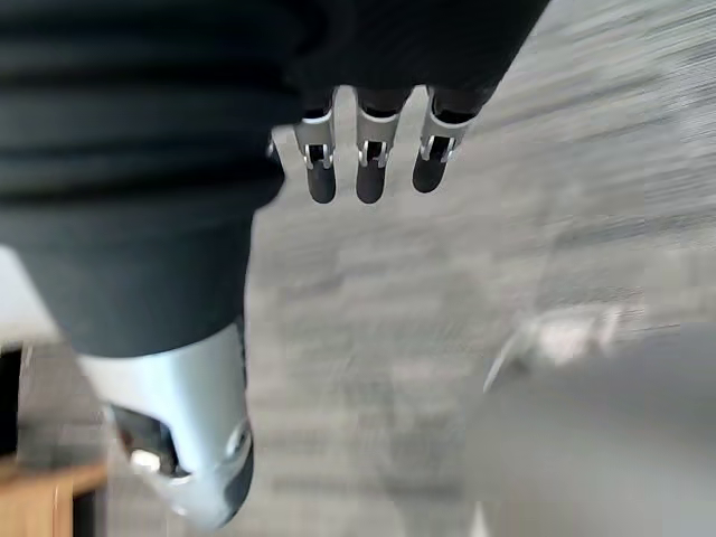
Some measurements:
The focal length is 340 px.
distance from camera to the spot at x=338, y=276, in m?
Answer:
0.661 m
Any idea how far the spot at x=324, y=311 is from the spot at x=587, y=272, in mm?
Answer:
437 mm
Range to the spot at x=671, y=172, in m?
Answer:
0.492 m
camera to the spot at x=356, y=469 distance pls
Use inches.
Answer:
22.8 in
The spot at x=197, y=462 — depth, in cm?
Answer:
8.1 cm
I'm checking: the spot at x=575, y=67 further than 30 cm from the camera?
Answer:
yep
